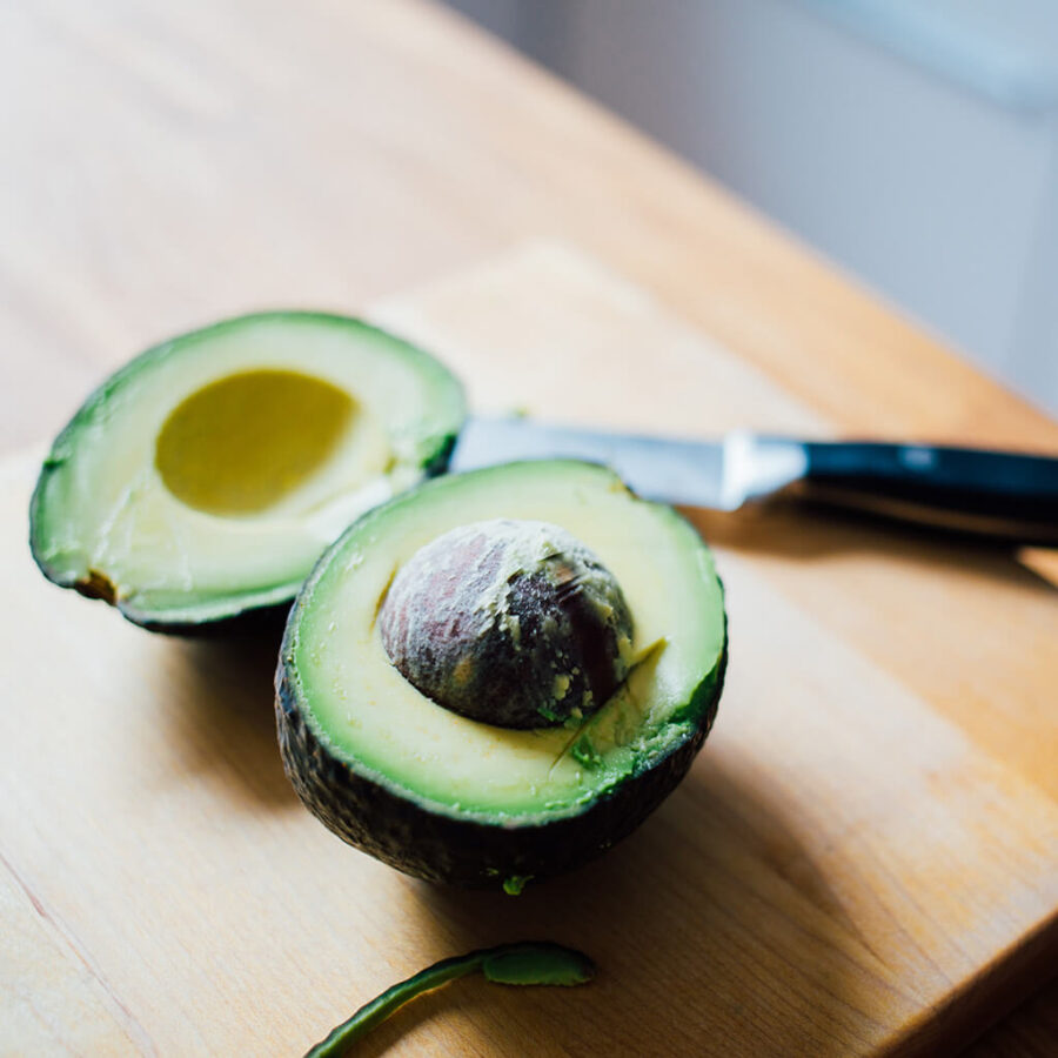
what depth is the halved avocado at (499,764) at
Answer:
29.4 centimetres
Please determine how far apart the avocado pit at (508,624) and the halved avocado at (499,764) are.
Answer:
2.3 centimetres
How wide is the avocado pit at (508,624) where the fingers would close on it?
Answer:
4.0 centimetres
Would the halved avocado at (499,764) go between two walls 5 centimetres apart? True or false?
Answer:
false
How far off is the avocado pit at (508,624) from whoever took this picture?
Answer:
30.3 centimetres
